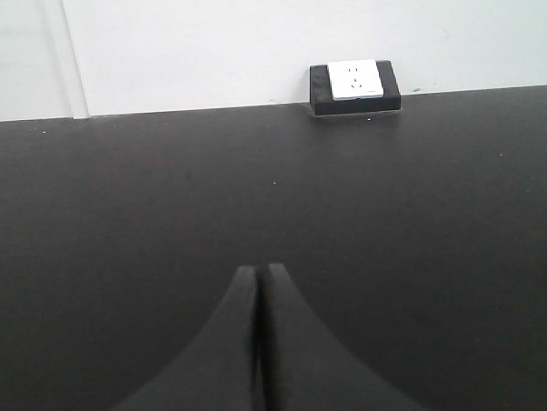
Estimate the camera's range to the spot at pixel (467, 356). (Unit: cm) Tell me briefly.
30cm, roughly.
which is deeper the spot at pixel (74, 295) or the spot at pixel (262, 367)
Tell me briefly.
The spot at pixel (74, 295), it's more distant.
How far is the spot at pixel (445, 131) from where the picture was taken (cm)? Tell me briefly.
Estimated at 67cm.
